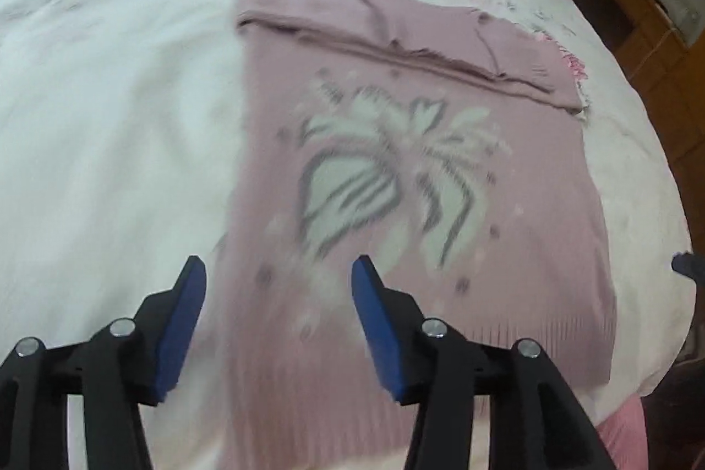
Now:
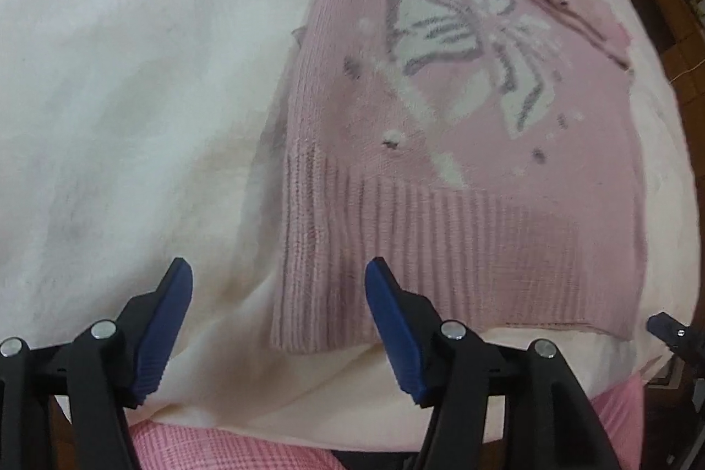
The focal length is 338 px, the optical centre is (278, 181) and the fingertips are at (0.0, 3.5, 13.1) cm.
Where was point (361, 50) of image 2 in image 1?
[273, 254]
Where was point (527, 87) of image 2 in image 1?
[453, 212]
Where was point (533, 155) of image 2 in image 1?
[457, 288]
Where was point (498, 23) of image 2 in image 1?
[423, 146]
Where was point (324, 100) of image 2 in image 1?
[240, 318]
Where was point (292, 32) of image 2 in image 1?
[213, 249]
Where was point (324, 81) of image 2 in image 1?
[239, 301]
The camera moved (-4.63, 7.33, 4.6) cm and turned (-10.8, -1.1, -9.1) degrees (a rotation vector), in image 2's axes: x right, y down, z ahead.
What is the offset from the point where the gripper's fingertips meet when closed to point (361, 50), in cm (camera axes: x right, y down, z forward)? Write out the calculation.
Match in image 1: (273, 254)
Lens distortion: too large to triangulate
Estimated depth ~ 16.5 cm
Right of the camera ~ 4.4 cm
Down from the camera ~ -6.9 cm
Offset = (right, down, depth) - fingertips = (4.4, -6.9, 16.5) - (0.0, 3.5, 13.1) = (4.4, -10.4, 3.4) cm
Is that point where the fingertips would close? no
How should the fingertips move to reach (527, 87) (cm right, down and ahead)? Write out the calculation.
Match in image 1: (453, 212)
Lens distortion: too large to triangulate
Estimated depth ~ 19.9 cm
Right of the camera ~ 19.0 cm
Down from the camera ~ -7.2 cm
Offset = (right, down, depth) - fingertips = (19.0, -7.2, 19.9) - (0.0, 3.5, 13.1) = (19.0, -10.7, 6.8) cm
Is that point where the fingertips would close? no
